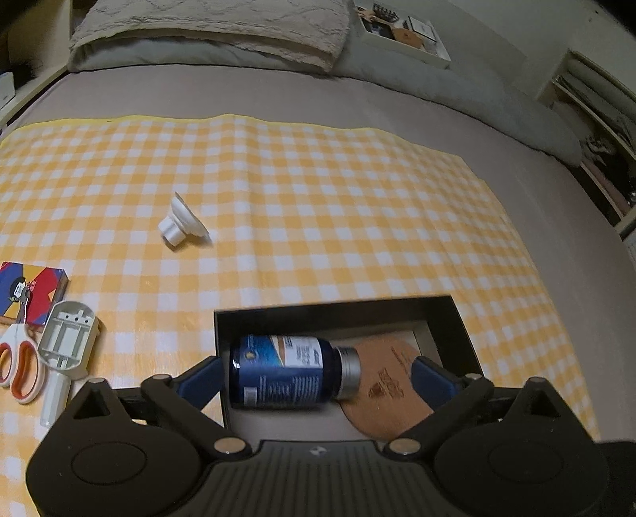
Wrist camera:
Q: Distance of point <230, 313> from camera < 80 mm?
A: no
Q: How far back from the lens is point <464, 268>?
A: about 374 mm
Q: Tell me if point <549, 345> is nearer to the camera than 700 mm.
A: yes
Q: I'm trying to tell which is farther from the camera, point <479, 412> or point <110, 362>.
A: point <110, 362>
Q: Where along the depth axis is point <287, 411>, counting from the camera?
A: about 223 mm
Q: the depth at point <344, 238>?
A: about 346 mm
